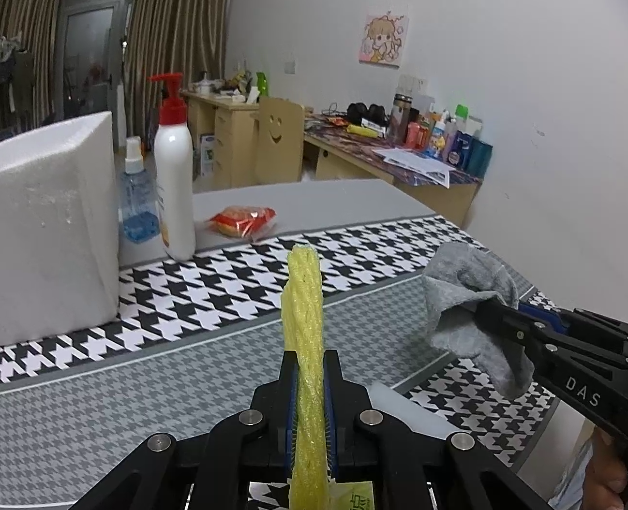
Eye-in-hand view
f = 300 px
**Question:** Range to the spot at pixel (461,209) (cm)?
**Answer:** 108.1 cm.

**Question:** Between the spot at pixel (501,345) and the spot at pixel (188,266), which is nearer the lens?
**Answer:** The spot at pixel (501,345).

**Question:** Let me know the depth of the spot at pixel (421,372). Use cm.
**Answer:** 23.6 cm.

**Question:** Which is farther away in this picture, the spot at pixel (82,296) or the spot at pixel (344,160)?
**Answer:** The spot at pixel (344,160).

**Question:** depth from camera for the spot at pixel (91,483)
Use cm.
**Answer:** 10.7 cm.

